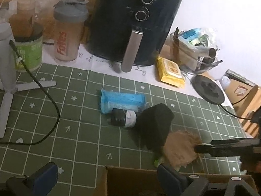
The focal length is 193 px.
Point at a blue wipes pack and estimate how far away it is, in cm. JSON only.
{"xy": [122, 101], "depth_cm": 49.6}
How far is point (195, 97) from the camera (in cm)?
62.3
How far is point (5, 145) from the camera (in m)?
0.360
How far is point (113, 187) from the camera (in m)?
0.244
